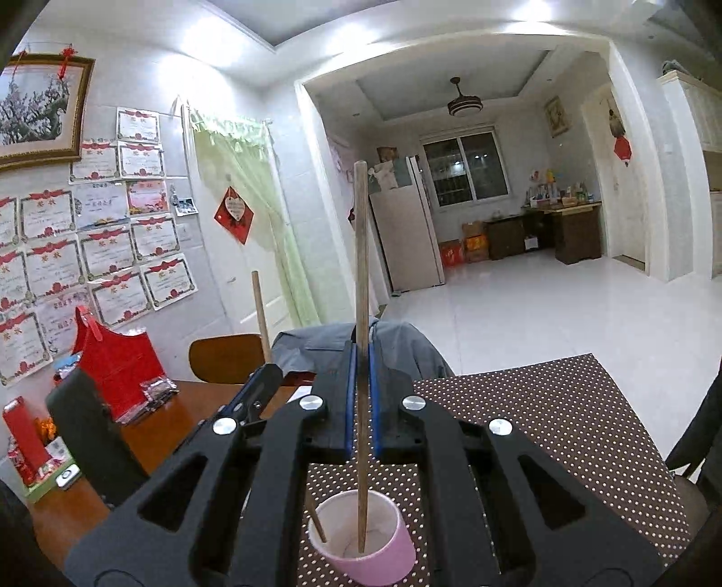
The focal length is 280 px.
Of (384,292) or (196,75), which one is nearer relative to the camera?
(196,75)

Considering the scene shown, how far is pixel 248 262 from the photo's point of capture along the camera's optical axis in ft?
5.919

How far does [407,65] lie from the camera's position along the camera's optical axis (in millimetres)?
2369

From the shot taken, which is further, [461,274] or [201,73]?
[461,274]

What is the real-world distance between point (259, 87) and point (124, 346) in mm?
2331

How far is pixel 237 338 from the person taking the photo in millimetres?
893

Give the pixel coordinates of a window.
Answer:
[465,167]

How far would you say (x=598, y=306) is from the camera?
1.690m

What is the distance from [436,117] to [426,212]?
2024 millimetres

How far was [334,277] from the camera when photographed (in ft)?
7.388

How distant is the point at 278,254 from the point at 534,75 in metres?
3.872

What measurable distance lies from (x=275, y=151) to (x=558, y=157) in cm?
402.9

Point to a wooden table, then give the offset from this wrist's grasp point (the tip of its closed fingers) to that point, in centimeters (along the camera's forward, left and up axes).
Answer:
[189,419], offset (40.7, 42.4, -31.3)

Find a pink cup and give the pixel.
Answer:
[389,558]

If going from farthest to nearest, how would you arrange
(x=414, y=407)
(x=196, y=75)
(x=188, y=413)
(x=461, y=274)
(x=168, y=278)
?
(x=461, y=274) → (x=196, y=75) → (x=168, y=278) → (x=188, y=413) → (x=414, y=407)

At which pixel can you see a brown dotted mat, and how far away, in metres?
(564, 429), 0.271 metres

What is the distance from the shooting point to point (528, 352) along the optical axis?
1.583 metres

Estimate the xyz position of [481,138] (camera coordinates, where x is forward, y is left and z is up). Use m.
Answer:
(3.928, -2.033, 2.348)

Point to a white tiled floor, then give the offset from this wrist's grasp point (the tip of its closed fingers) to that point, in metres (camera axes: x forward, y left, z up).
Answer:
(542,293), offset (2.218, -1.805, -0.107)

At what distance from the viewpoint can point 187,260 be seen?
1178mm

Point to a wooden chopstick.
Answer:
[360, 315]

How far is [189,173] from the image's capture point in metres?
1.238

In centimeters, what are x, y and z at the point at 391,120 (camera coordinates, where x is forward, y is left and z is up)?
(401.5, -51.4, 257.2)
